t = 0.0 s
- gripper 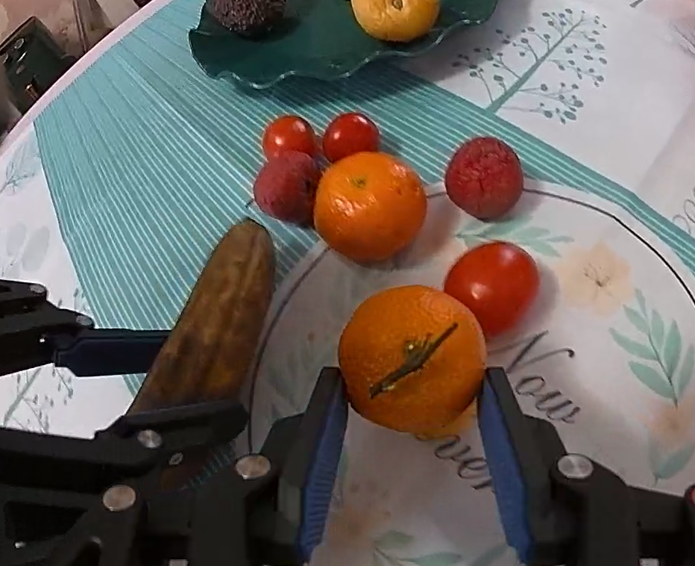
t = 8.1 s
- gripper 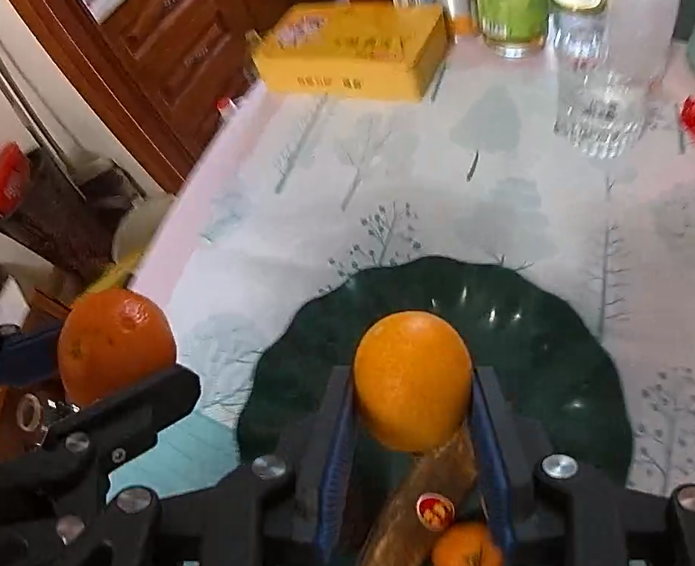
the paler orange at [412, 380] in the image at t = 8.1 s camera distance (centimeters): 11
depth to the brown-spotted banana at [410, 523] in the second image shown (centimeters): 22
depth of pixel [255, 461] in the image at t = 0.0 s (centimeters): 8
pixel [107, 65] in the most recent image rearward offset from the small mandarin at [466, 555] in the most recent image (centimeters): 69
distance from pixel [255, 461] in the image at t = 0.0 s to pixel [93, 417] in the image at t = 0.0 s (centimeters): 17
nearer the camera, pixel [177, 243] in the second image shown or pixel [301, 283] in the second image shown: pixel [301, 283] in the second image shown
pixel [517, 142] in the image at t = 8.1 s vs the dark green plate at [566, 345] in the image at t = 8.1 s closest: dark green plate at [566, 345] in the image at t = 8.1 s
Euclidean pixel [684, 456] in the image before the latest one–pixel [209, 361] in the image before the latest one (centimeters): 18
